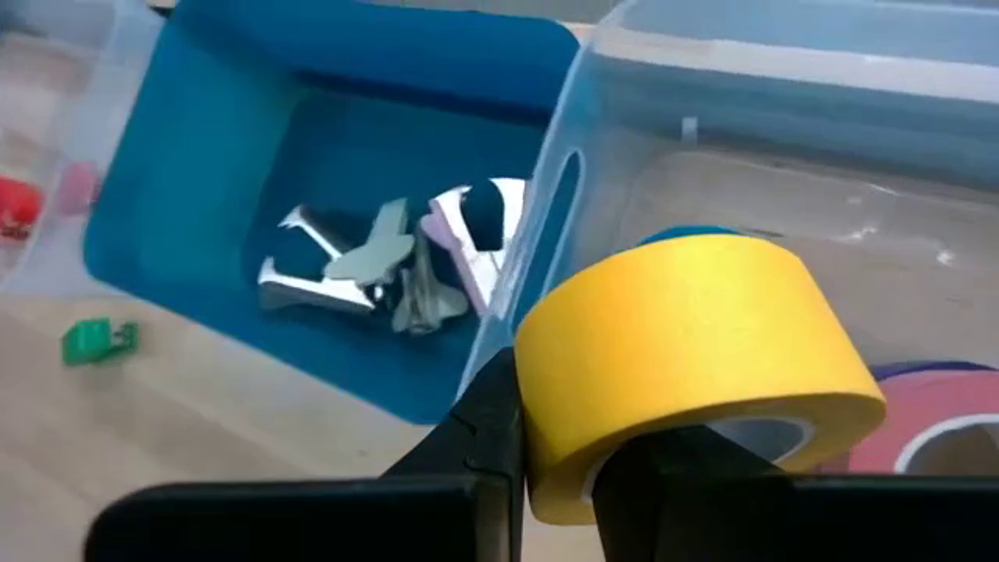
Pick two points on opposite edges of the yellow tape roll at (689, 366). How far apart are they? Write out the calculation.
True span ~ 4.8 cm
Edge pixels: (523, 407), (843, 328)
Apparent span = sqrt((843 - 523)**2 + (407 - 328)**2) = 330 px
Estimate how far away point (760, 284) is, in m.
0.069
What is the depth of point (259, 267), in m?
0.258
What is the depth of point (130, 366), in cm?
27.8
